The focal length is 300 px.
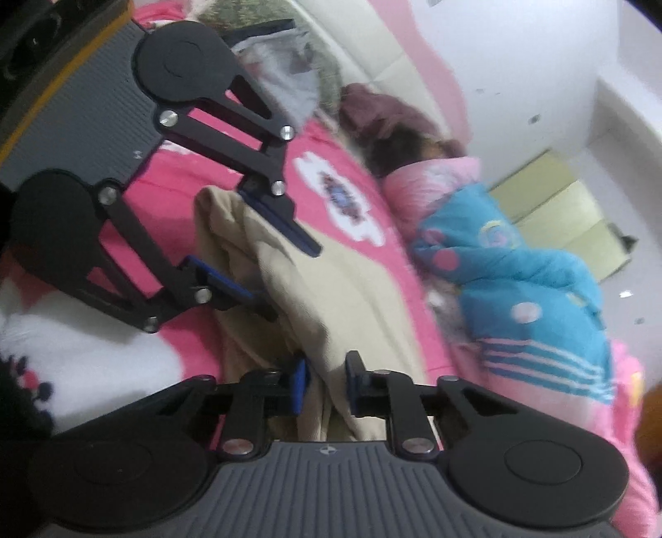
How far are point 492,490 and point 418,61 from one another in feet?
4.48

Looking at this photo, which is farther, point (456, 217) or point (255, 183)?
point (456, 217)

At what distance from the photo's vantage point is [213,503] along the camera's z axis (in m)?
0.04

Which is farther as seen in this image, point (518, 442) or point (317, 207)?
point (317, 207)

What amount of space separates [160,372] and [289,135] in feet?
0.44

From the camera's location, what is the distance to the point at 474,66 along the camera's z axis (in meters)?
1.09

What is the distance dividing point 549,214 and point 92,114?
2341mm

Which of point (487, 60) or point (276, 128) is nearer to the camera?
point (276, 128)

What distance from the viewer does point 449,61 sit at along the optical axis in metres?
1.04

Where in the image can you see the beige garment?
(339,282)

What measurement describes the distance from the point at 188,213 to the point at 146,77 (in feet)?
0.44

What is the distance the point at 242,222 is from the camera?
0.513ft

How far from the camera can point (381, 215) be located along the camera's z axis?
29.13 inches

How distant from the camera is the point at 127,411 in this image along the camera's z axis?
6.0 centimetres

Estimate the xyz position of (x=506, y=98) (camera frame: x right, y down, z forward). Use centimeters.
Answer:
(101.8, -105.6, 130.5)

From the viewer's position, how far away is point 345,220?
1.702 ft

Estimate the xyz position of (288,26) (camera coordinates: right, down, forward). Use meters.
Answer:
(-0.088, -0.578, 0.511)

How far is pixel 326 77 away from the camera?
698mm
